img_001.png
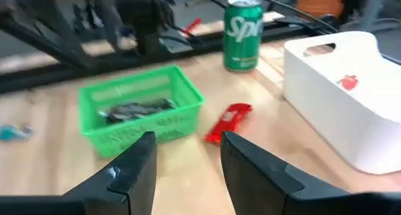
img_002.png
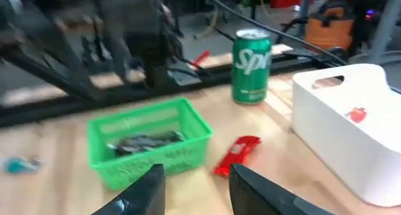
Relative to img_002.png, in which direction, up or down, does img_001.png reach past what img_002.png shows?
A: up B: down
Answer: B
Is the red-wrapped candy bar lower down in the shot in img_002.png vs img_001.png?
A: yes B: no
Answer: A
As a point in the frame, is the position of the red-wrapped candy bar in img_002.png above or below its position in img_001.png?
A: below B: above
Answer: A
